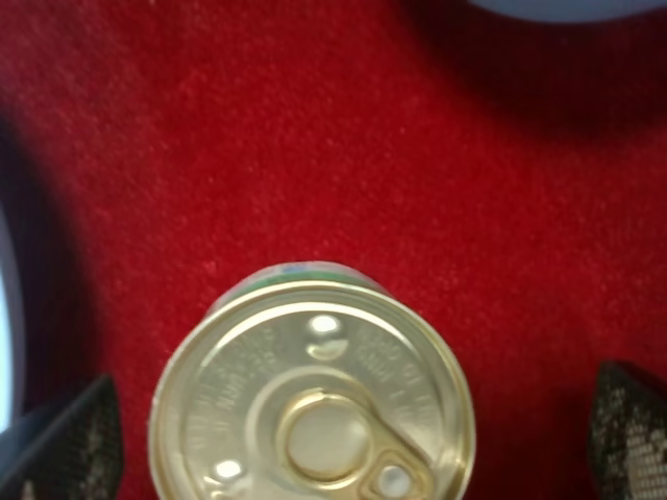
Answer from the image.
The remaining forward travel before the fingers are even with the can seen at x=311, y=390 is 1 centimetre.
